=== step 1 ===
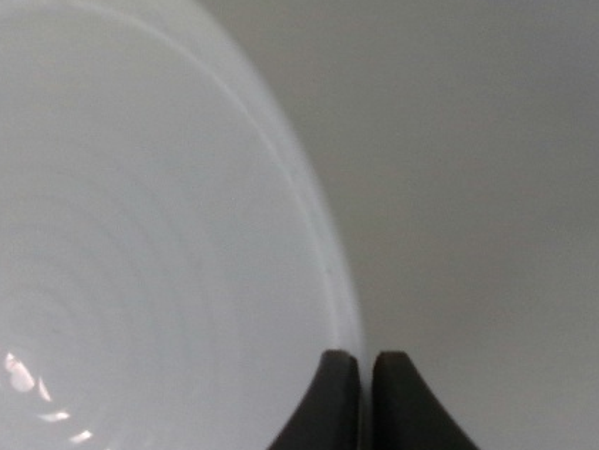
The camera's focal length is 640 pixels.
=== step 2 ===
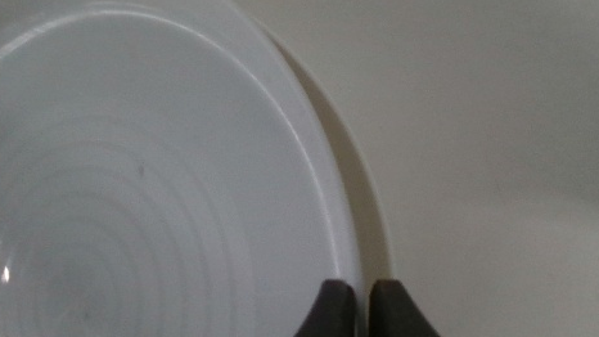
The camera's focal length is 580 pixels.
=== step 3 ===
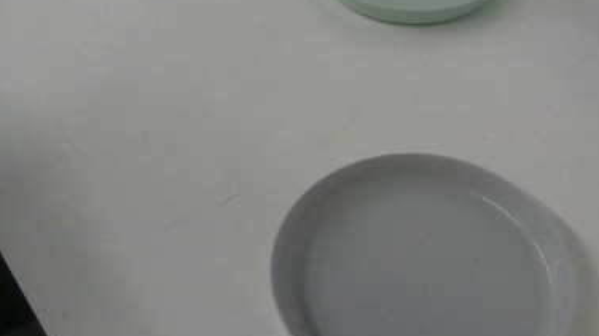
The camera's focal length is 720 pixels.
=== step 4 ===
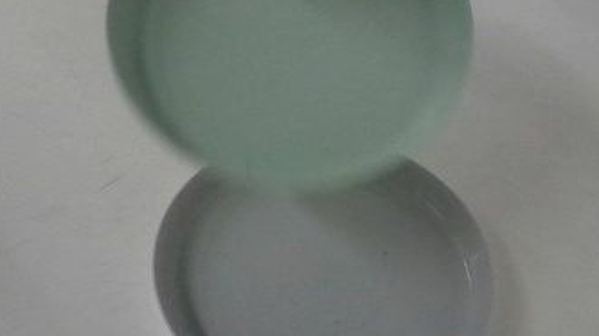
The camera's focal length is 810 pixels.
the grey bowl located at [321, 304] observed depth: 44.6 cm
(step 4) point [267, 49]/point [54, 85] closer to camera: point [267, 49]
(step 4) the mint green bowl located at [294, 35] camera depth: 43.7 cm
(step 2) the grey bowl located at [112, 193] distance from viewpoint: 17.0 cm
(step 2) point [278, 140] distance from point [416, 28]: 5.5 cm
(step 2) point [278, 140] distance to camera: 15.7 cm
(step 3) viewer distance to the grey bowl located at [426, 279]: 44.8 cm
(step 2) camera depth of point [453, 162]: 16.8 cm
